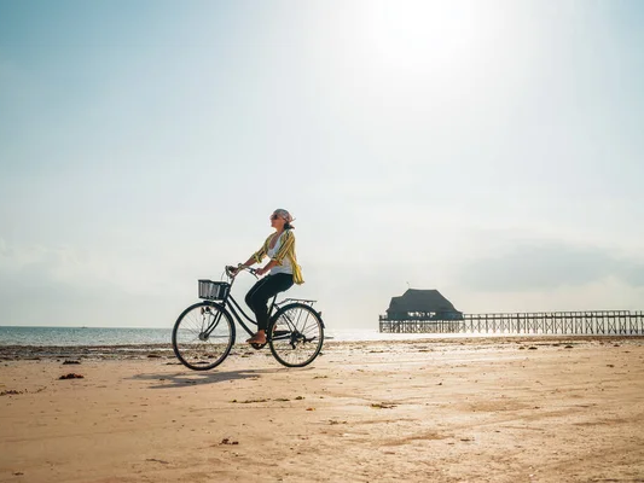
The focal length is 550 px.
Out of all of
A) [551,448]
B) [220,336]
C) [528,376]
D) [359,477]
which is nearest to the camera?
[359,477]

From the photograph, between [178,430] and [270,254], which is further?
[270,254]

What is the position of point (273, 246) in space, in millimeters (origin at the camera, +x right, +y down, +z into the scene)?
(-763, 90, 8689)

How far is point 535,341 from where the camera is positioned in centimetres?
2302

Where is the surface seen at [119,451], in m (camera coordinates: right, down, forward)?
(-1.08, 1.12, 2.93)

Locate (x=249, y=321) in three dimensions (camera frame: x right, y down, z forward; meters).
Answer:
(-1.14, 1.26, 8.64)

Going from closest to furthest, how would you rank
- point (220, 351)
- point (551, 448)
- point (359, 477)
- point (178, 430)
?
point (359, 477)
point (551, 448)
point (178, 430)
point (220, 351)

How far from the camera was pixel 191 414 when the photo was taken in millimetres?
4101

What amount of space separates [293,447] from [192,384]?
137 inches

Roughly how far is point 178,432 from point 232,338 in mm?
5099

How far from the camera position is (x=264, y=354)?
39.4 feet

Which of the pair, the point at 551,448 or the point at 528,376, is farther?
the point at 528,376

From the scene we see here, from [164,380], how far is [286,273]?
2731 mm

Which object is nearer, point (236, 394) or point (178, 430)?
point (178, 430)

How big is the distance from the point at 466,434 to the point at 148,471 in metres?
1.82

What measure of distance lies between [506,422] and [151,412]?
2.59m

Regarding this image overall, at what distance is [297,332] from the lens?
8.81m

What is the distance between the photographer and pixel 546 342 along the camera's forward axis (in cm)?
2058

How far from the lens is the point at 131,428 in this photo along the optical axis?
3.59 metres

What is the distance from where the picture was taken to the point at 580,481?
90.9 inches

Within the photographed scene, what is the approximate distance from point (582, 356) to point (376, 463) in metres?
8.36

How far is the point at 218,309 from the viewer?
8538mm

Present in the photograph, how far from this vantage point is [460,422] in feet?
12.0
